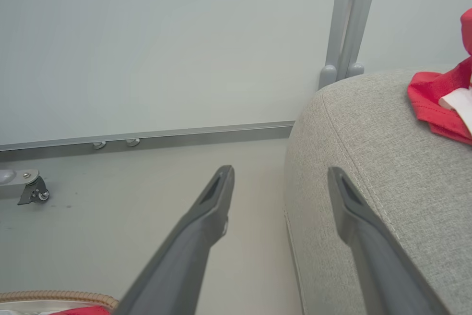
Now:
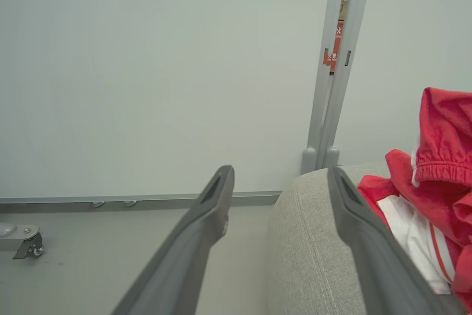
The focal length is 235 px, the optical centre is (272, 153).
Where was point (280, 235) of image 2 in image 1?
[305, 153]
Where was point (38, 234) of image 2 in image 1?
[39, 178]
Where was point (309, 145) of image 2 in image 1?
[327, 63]
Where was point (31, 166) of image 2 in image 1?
[15, 107]
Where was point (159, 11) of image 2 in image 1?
out of view
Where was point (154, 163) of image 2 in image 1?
[149, 93]
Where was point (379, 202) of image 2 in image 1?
[445, 97]
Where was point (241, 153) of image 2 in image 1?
[248, 76]
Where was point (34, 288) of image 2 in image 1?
[44, 232]
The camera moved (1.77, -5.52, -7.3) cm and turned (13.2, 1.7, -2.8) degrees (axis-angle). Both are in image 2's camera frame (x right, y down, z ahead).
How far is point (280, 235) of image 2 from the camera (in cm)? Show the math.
In image 1: (305, 153)
Lens distortion: small
Without the rotation = (305, 153) rotated by (-13.2, -1.7, 2.8) degrees = (297, 210)
Parallax in y = 210 − 235 = -25 px
Pixels from centre = 210 − 153 = 57 px
Depth = (focal length × move down − pixels from centre × move ahead) ÷ parallax = (235 × (-5.52) − 57 × (-7.3)) ÷ (-25) = (-1297.2 − (-416.1)) ÷ (-25) = -881.1 ÷ (-25) = 35.2 cm
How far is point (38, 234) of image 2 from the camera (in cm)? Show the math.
In image 1: (39, 178)
Lens distortion: too large to triangulate
Depth by eye ≈ 58.3 cm
